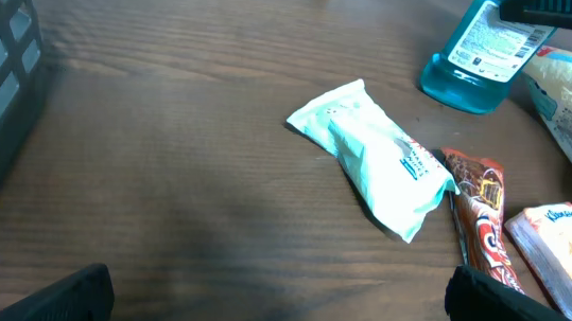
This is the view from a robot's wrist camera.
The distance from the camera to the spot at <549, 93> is 32.6 cm.
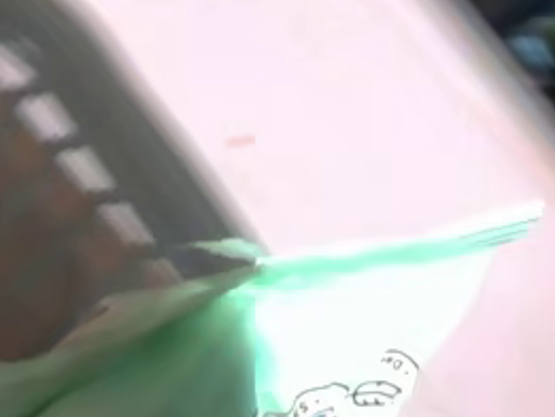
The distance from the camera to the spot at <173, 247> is 34.5 cm.
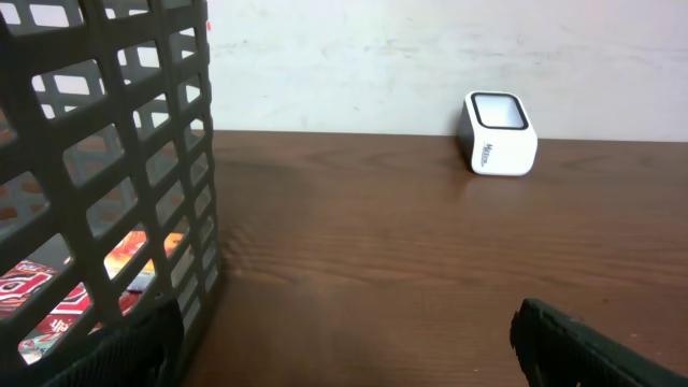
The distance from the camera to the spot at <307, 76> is 56.4 cm.
